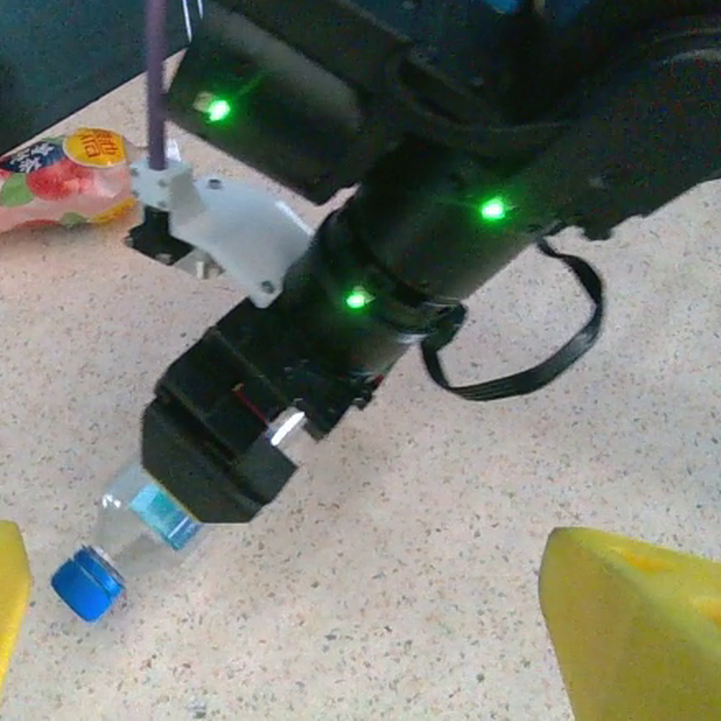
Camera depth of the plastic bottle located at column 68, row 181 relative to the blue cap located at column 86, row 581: farther.
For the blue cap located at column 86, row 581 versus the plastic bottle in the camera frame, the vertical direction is down.
